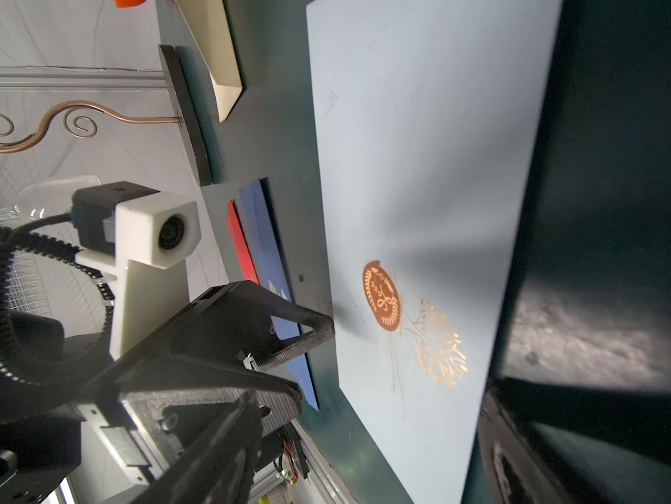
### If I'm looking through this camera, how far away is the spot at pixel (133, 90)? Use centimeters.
~72.9 centimeters

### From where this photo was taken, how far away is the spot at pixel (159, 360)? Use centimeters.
~15.3 centimeters

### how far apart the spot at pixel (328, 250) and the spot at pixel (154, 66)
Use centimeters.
~79.9 centimeters

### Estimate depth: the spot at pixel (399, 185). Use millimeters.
~103 millimeters

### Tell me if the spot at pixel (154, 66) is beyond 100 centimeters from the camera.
no

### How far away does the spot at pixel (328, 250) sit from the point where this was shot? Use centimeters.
~16.9 centimeters

